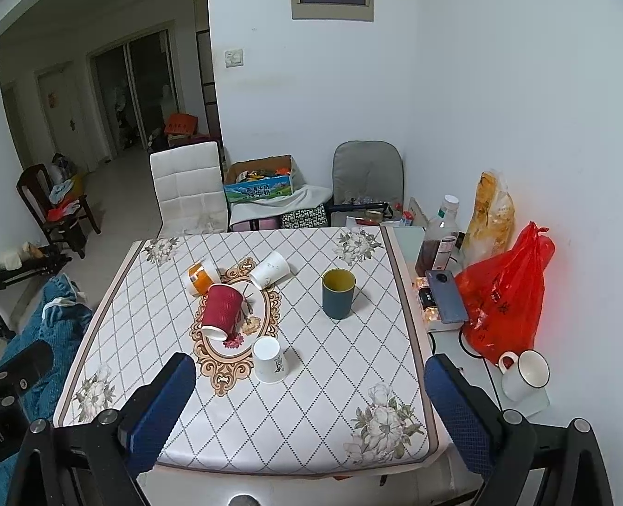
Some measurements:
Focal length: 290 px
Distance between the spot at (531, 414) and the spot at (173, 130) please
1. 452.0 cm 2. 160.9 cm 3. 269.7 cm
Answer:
1. 452.0 cm
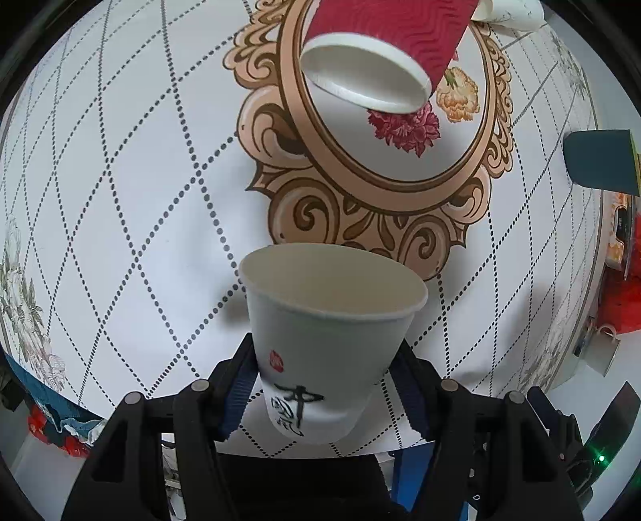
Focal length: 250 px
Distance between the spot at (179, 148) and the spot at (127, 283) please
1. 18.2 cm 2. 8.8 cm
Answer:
2. 8.8 cm
